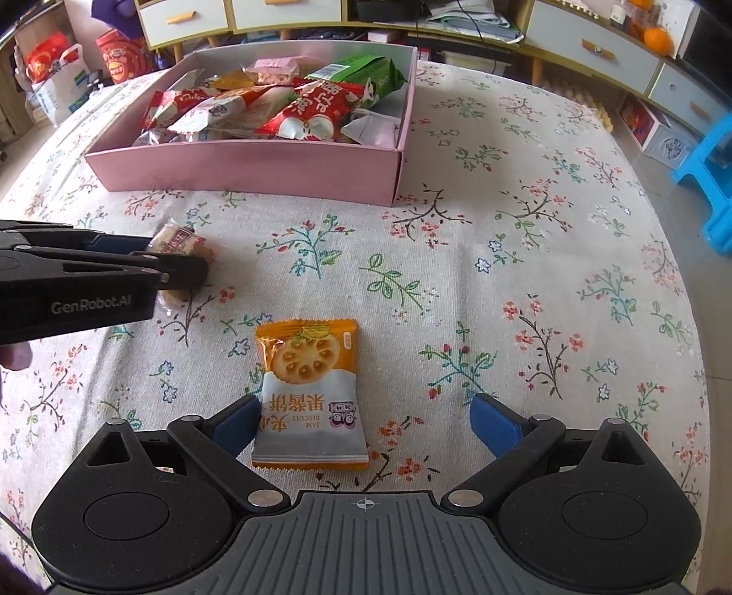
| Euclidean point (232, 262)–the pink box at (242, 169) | 6.3 centimeters |
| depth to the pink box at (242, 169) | 19.3 centimeters |
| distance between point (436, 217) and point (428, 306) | 6.5 centimeters |
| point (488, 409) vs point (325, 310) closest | point (488, 409) |
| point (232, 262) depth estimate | 18.7 centimeters |
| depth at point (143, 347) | 16.1 centimeters |
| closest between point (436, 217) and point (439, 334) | point (439, 334) |
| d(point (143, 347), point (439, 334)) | 16.1 centimeters |
